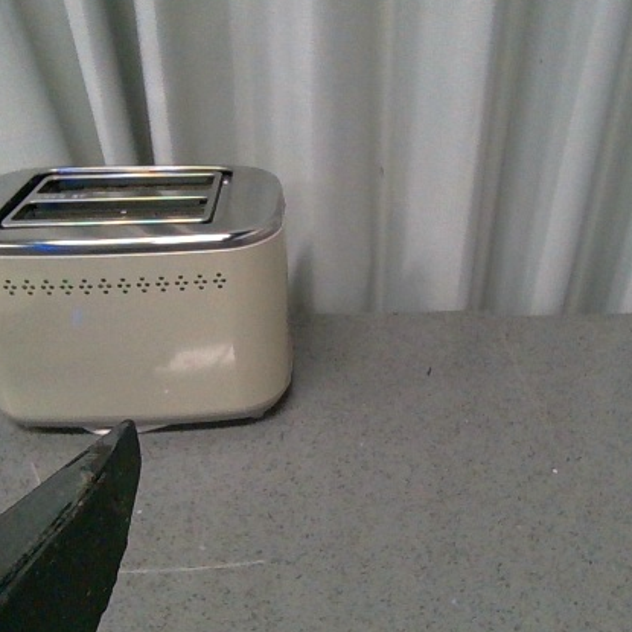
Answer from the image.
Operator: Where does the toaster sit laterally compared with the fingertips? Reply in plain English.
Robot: The lateral shift required before the jaws line up with the toaster is 6.0 inches to the left.
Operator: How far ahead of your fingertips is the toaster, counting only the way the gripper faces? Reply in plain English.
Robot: Along the gripper's pointing direction, the toaster lies ahead of the fingertips by 11.8 inches.
